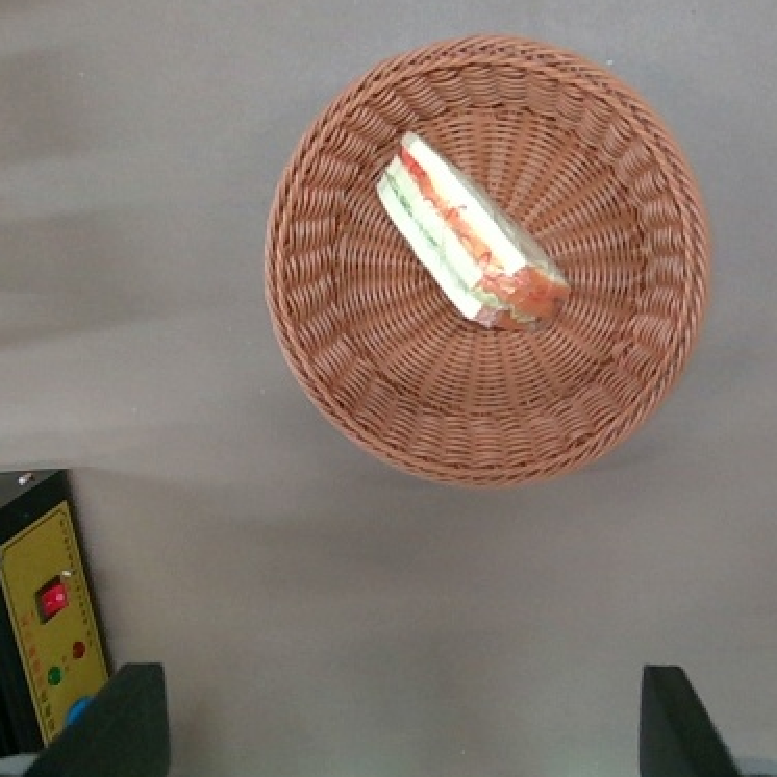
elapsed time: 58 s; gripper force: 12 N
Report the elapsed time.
The elapsed time is 58 s.

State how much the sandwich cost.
Can't tell from the photo.

Find the true width of the round reddish-brown basket at pixel (340,357). Reply in plain English.
About 11.5 inches across.

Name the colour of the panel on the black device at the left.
The panel is yellow.

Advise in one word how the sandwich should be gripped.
Gently

